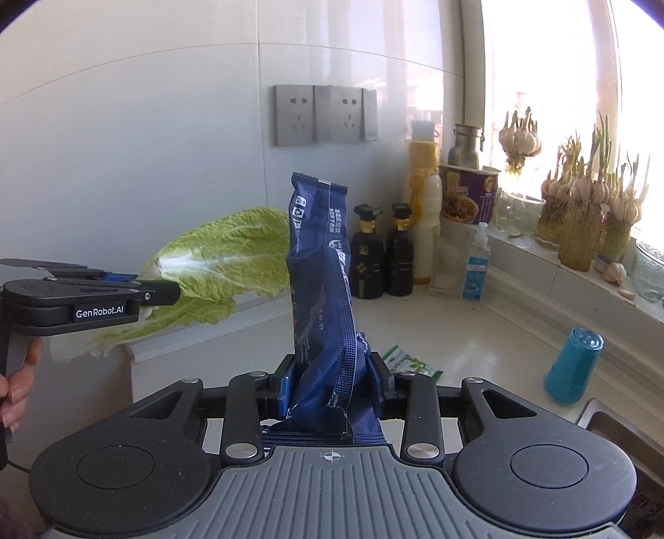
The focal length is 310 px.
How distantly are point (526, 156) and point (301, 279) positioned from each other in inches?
20.00

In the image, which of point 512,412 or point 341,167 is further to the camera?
point 341,167

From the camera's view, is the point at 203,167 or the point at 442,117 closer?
the point at 203,167

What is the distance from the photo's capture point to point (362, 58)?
409 mm

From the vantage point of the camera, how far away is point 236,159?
1.271 ft

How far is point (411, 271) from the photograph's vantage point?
20.67 inches

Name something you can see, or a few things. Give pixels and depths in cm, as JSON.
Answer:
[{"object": "teal cup", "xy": [575, 365], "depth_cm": 28.4}, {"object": "yellow-capped bottle", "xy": [423, 207], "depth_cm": 49.5}, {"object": "spray bottle", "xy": [475, 265], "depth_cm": 47.7}, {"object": "dark blue snack bag", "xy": [322, 286], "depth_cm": 11.2}, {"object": "leaf", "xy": [220, 261], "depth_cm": 25.6}, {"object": "noodle cup", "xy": [469, 193], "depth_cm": 51.6}]

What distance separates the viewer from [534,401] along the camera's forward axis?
312 millimetres

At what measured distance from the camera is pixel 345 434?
0.099 metres

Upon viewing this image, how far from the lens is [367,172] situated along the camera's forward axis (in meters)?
0.509

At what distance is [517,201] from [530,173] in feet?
0.193

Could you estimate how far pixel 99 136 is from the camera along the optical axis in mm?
270

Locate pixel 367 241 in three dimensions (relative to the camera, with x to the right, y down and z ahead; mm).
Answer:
(51, -70, 493)

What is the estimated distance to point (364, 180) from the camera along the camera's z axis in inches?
20.22

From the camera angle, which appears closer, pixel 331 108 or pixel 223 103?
pixel 223 103

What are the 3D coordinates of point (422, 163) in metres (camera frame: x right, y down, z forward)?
(0.144, -0.201, 0.474)

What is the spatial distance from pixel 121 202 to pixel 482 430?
1.404 ft

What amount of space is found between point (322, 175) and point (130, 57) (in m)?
0.344
